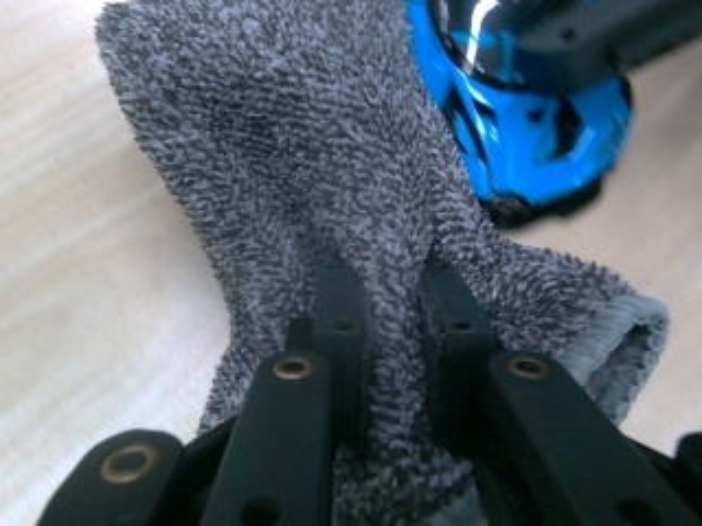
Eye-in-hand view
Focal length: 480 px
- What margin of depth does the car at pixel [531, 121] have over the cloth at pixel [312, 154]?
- 0.043 m.
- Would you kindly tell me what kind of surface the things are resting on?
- They are resting on a pale surface with a wood-grain look.
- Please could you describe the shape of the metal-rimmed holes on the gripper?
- The metal-rimmed holes are round.
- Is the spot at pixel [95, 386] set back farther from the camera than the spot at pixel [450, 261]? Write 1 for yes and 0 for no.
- 1
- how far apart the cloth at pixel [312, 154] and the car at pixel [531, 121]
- 0.073 m.
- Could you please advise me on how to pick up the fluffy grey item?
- Pinch a fold of it firmly between the gripper's fingers and lift slowly, as it is soft and will hang loosely.
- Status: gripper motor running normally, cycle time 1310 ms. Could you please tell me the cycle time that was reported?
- 1310 ms
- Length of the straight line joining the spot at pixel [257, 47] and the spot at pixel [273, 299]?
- 0.047 m.
